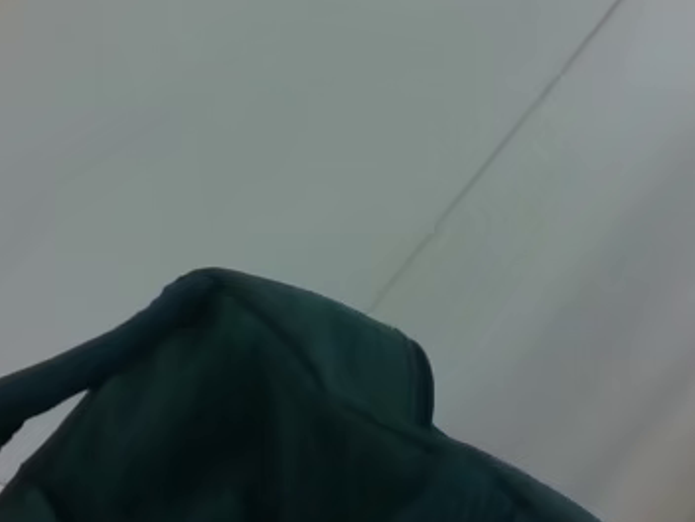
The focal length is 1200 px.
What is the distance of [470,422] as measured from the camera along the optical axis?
0.96 meters

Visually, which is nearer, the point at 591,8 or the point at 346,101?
the point at 346,101

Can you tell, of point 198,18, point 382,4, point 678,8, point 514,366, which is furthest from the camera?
point 514,366

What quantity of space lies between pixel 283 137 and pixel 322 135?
29 millimetres

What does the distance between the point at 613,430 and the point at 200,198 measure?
0.74m

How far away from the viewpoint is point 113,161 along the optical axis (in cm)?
52.2

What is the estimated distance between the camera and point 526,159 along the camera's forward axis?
2.532 ft

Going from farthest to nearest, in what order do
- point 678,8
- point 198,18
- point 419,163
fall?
point 678,8 → point 419,163 → point 198,18

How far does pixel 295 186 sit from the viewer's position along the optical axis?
62.3cm

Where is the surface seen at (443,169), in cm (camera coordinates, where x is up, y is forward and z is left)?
(5.4, 71.0, -5.6)

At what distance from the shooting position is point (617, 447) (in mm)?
1255

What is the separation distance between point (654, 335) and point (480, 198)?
0.43 metres

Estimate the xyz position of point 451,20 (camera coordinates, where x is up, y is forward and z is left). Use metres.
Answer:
(0.126, 0.628, -0.054)

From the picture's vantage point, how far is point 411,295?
77.8 centimetres

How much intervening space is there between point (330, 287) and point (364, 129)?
112mm

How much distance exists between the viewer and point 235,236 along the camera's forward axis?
2.016 feet

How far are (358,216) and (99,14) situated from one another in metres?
0.25

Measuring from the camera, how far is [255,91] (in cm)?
55.8

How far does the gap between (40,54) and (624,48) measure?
0.43m

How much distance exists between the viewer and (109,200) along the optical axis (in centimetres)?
53.6

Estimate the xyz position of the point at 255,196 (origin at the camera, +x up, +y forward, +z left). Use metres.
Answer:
(0.032, 0.606, 0.046)

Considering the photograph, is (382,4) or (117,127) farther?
(382,4)

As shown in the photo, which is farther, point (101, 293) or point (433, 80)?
point (433, 80)
